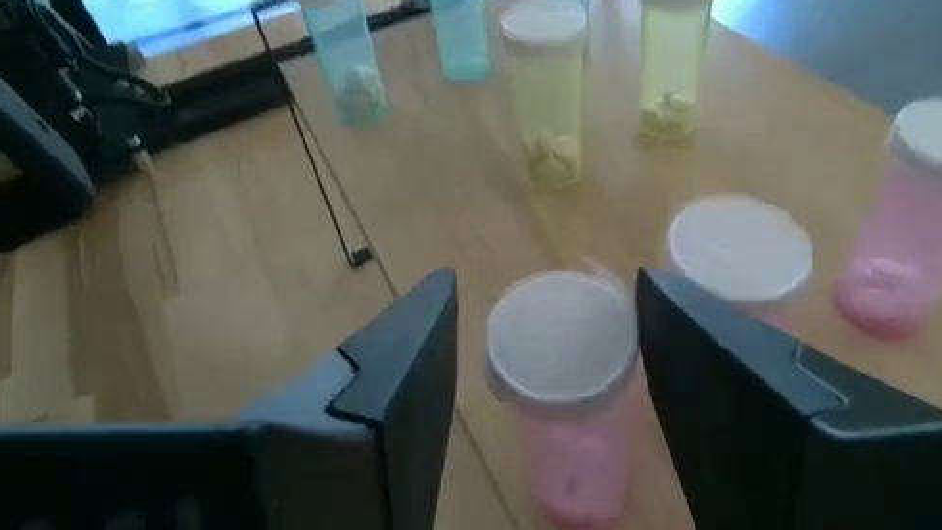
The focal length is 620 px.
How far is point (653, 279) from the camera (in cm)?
9.8
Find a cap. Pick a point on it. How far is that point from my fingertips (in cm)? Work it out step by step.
Where the fingertips would meet: pixel (558, 291), depth ≈ 10.9 cm
Cap: pixel (559, 327), depth ≈ 10.7 cm
Forward = object depth - fingertip depth = 10.7 - 10.9 = -0.2 cm
Right of the fingertips ≈ 0.0 cm
Down from the fingertips ≈ 0.6 cm
Total distance = √(forward² + right² + down²) = √((-0.2)² + 0.0² + 0.6²) = 0.6 cm
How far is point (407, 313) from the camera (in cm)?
8.4
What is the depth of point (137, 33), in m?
2.706
